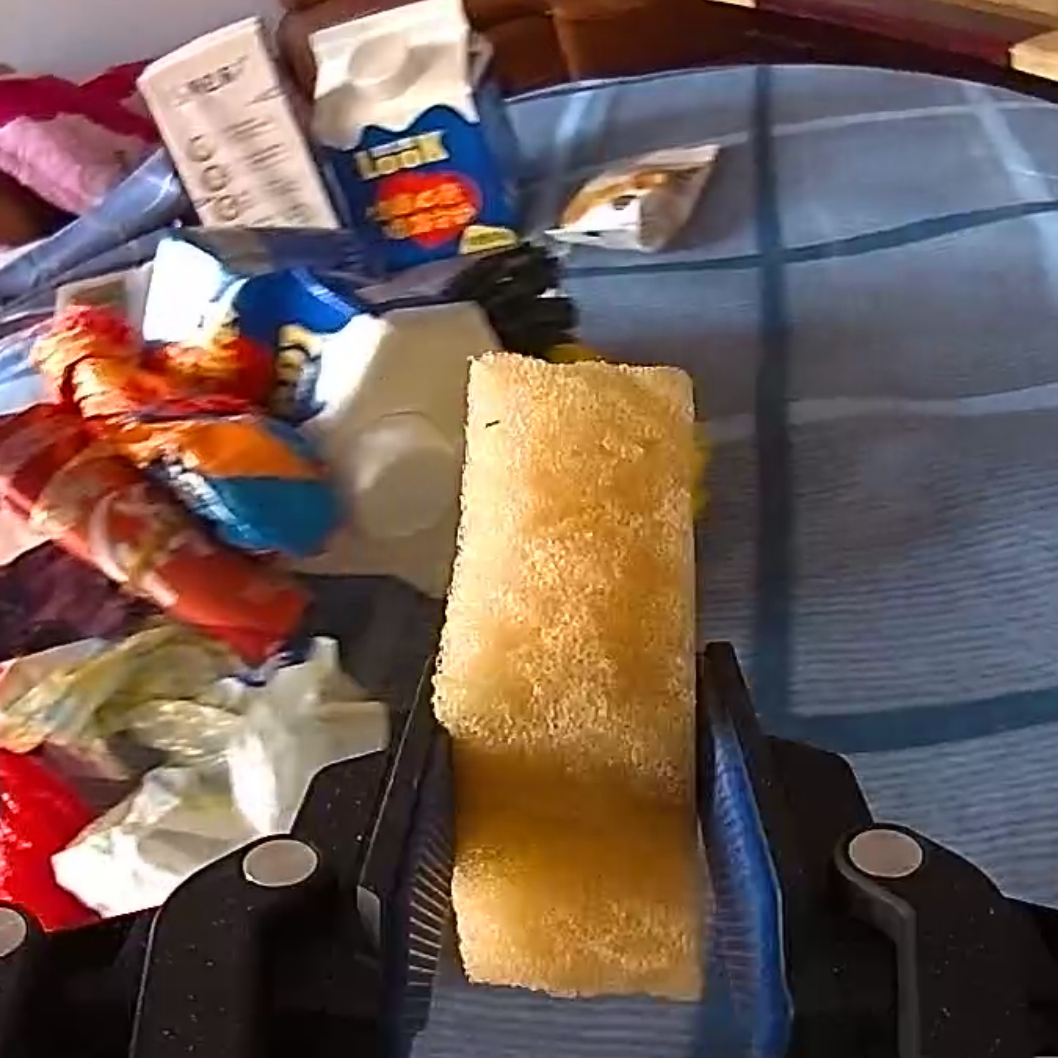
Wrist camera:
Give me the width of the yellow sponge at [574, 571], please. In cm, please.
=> Approximately 3.0 cm.
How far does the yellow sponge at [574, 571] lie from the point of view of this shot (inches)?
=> Approximately 4.4 in.
